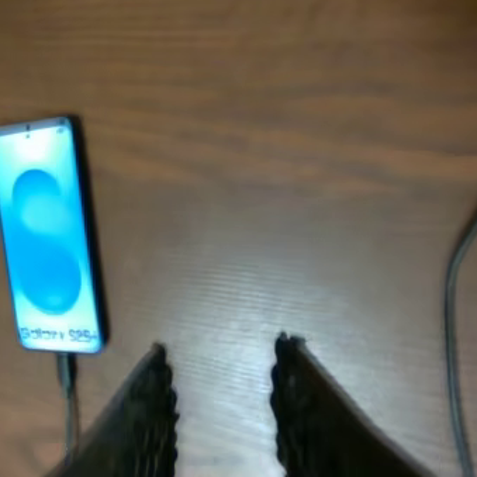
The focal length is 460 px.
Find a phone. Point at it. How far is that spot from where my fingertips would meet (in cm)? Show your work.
Where the fingertips would meet: pixel (208, 389), depth ≈ 9.5 cm
Phone: pixel (40, 166), depth ≈ 30.3 cm
Forward = object depth − fingertip depth = 30.3 − 9.5 = 20.8 cm
Right of the fingertips ≈ -11.3 cm
Down from the fingertips ≈ -7.1 cm
Distance = √(forward² + right² + down²) = √(20.8² + (-11.3)² + (-7.1)²) = 24.7 cm
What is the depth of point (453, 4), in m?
0.219
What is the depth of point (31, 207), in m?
0.312
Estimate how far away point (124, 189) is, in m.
0.295
